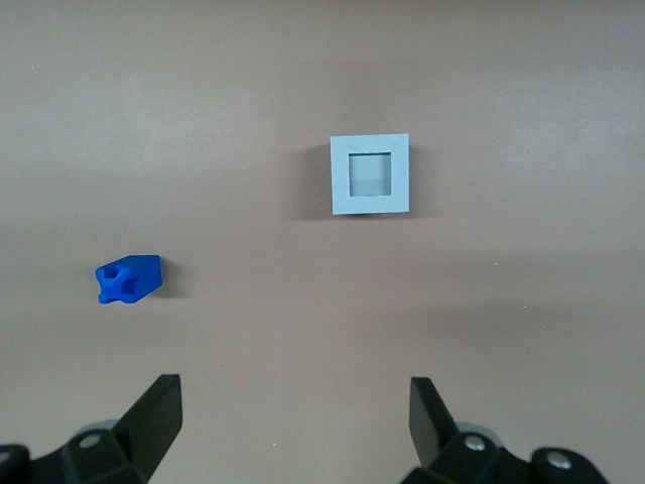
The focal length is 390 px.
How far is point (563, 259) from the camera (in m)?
0.552
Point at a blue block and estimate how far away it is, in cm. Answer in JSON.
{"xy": [126, 279], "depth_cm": 47.1}
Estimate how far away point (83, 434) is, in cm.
10.2
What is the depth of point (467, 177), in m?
0.533
